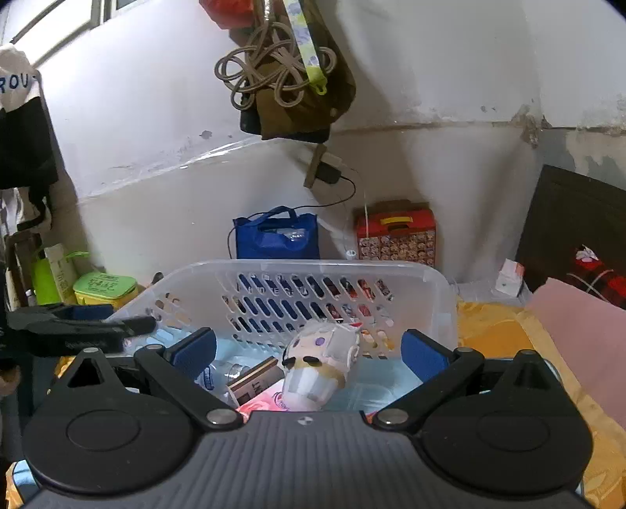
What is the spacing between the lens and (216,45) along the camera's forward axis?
0.694m

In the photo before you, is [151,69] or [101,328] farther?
[151,69]

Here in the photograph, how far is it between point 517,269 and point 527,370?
1058mm

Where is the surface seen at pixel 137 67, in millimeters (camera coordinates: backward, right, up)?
(-703, -593, 670)

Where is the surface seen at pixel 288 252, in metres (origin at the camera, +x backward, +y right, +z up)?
(-0.806, -0.058, 0.030)

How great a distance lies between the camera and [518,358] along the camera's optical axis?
0.241ft

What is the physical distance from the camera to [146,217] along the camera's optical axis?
0.924 metres

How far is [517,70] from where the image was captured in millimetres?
671

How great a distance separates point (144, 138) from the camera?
0.813 meters

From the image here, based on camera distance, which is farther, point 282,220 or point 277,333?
point 282,220

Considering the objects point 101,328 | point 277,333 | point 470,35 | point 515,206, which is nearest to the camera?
point 101,328

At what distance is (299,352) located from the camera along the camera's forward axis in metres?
0.231

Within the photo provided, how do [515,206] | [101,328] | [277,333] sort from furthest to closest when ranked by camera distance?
[515,206]
[277,333]
[101,328]

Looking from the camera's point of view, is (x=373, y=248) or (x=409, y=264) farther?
(x=373, y=248)

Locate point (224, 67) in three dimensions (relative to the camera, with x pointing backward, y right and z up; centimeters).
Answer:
(-57.7, -20.9, 47.8)

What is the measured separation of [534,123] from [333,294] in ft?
3.553

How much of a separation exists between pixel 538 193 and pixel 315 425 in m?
1.164

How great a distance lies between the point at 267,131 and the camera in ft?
2.067

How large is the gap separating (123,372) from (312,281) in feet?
0.716

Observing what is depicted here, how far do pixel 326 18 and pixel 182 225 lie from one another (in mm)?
840

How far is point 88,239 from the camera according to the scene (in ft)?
3.151

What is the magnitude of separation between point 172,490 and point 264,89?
695mm

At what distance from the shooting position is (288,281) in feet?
0.943
